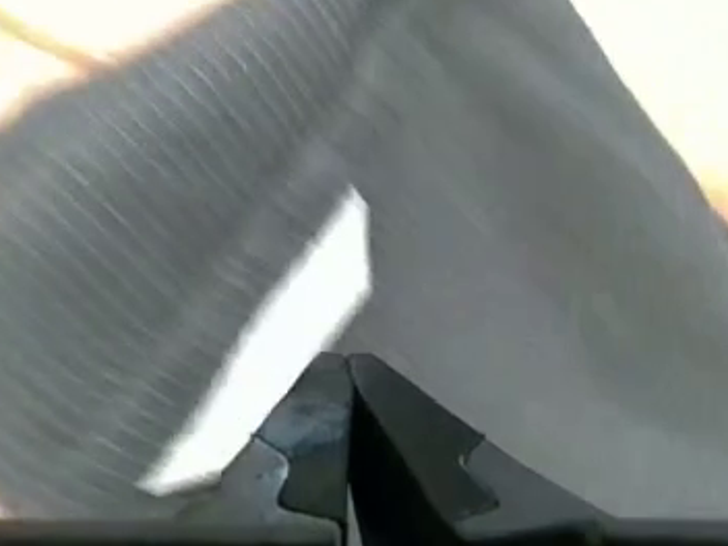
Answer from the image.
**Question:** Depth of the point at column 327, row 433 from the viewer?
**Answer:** 7.5 centimeters.

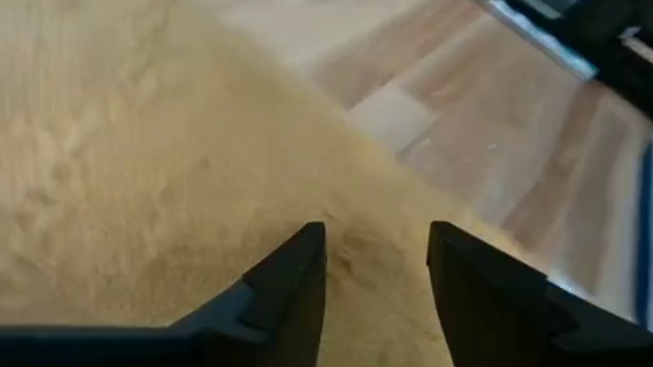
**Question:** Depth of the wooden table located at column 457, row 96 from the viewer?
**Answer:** 32.0 centimeters.

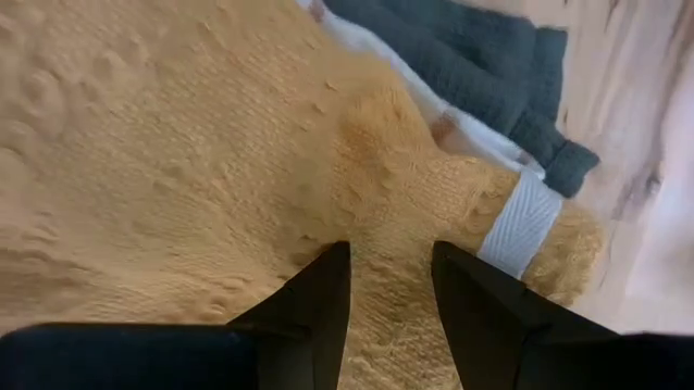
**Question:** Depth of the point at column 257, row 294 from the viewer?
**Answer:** 10.6 centimeters.

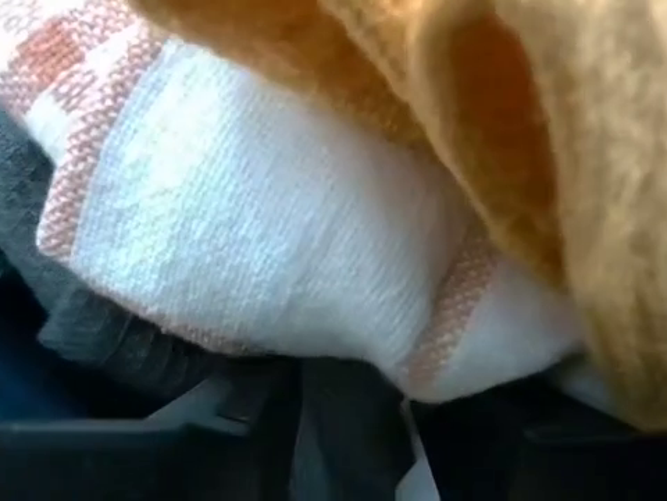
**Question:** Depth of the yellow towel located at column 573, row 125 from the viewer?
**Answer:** 5.4 centimeters.

